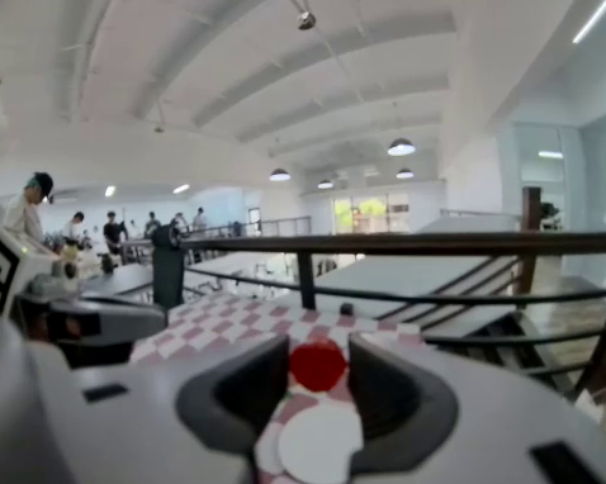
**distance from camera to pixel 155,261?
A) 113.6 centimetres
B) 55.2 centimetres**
A

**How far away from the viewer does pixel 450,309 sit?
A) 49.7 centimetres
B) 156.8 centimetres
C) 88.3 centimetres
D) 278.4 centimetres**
B

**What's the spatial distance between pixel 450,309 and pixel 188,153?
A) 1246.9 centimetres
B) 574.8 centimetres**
B

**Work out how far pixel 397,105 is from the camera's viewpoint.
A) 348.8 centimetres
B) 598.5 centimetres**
A

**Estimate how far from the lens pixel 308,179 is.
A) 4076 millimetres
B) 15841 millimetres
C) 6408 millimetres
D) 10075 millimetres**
C

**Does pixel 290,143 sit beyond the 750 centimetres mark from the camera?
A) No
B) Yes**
A

